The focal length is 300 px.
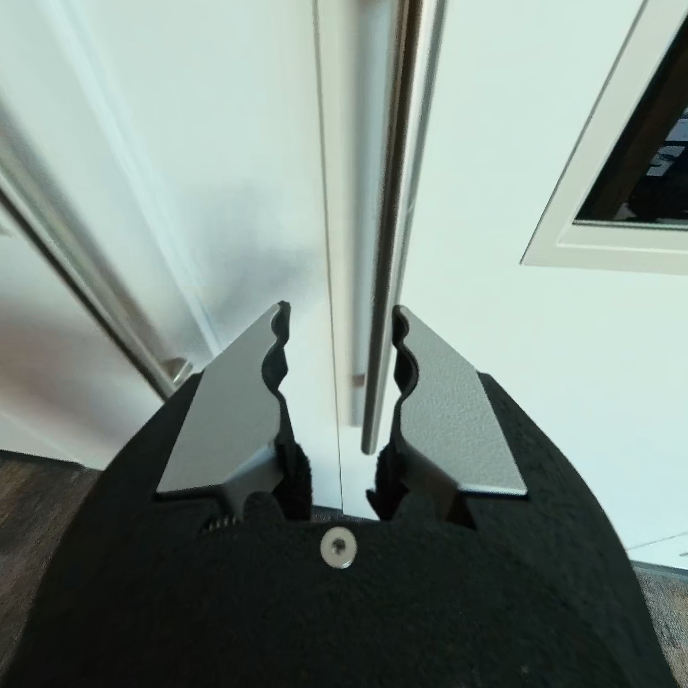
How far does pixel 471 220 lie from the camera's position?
30.2 centimetres

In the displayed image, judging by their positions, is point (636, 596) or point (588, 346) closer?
point (636, 596)

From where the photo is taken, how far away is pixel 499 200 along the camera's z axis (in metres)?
0.285

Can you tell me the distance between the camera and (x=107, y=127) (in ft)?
0.927

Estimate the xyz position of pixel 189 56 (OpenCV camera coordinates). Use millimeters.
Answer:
(-126, -235, 243)

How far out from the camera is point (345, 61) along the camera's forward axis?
231 mm

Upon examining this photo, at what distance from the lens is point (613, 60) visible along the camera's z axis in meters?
0.206

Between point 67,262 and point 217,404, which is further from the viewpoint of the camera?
point 67,262

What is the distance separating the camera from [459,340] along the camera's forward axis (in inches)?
16.77

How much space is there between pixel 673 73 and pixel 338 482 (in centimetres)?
98.6

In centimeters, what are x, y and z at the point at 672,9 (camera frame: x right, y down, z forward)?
(20.6, -20.9, 18.5)

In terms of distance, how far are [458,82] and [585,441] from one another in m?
0.624

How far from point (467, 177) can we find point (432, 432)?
281mm

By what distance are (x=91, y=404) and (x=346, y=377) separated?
706mm

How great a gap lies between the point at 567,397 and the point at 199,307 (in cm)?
58.6

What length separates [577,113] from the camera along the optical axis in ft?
0.753

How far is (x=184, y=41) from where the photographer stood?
0.777 ft

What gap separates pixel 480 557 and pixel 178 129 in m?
0.379

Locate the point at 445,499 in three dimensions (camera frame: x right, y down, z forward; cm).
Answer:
(2.3, 3.5, 6.9)

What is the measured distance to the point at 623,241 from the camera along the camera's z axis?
0.971 feet

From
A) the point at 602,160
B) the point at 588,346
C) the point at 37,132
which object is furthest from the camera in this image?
the point at 588,346

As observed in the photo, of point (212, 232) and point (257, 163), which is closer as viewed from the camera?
point (257, 163)

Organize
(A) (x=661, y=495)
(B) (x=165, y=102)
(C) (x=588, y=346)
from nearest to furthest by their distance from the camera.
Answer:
(B) (x=165, y=102), (C) (x=588, y=346), (A) (x=661, y=495)
